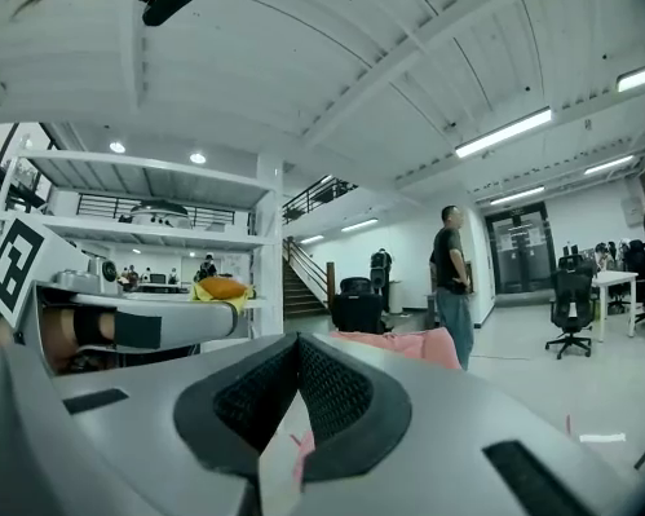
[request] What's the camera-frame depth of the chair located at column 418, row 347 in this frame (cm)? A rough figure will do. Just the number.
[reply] 92
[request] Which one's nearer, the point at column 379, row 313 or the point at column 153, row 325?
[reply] point at column 153, row 325
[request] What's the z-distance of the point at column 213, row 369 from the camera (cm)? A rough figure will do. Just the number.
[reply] 7
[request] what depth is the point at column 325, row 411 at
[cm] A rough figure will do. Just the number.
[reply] 8
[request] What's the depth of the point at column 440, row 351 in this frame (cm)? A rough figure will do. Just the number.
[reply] 84
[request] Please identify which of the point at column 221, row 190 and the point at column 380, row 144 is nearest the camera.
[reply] point at column 221, row 190
